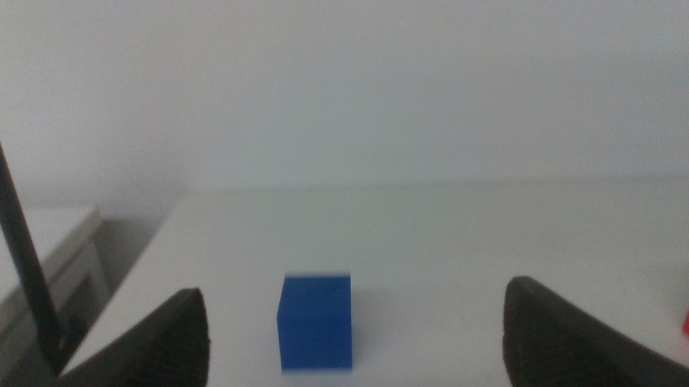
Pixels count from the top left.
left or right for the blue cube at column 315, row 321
It's left for the blue cube at column 315, row 321.

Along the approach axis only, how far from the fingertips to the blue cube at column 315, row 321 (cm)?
16.8 centimetres.

